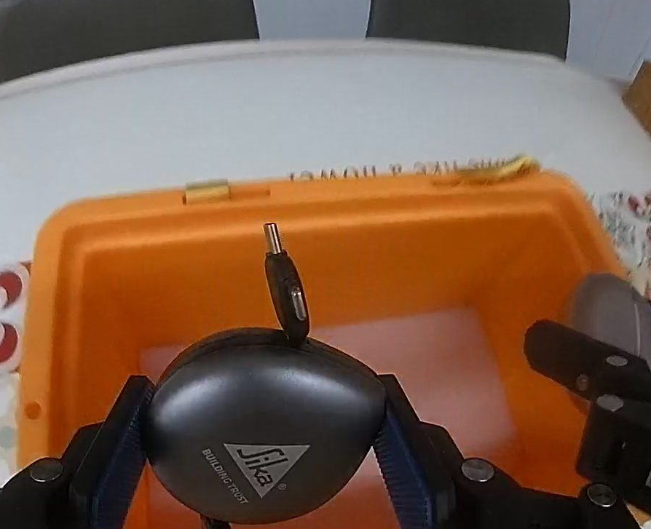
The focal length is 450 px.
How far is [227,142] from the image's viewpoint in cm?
41.6

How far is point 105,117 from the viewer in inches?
16.43

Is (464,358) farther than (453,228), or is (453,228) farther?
(464,358)

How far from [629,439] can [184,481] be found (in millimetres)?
102

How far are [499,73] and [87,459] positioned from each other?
2.194ft

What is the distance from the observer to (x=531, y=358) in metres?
0.150

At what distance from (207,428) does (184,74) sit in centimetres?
48.1

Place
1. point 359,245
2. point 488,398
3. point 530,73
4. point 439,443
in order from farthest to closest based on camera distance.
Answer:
point 530,73
point 488,398
point 359,245
point 439,443

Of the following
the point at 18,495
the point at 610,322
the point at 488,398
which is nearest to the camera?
the point at 18,495

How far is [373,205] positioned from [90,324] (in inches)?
5.64

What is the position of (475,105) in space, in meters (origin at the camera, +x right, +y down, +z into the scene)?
(0.193, -0.196, 0.516)

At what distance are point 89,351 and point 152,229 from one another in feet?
0.204

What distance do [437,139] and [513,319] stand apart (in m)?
0.242

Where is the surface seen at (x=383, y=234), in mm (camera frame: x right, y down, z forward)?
(30, -15, 227)

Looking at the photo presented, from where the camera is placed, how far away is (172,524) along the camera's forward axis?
8.96 inches

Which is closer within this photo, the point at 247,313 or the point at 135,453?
the point at 135,453

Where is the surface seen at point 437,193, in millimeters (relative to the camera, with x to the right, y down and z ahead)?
(56, -35, 217)

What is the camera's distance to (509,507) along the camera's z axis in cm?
6.5

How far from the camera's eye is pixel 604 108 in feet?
1.967

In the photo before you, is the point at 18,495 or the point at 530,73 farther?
the point at 530,73

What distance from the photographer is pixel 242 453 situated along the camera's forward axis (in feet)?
0.293

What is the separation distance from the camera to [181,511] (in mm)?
235

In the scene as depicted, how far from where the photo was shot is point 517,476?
274 millimetres
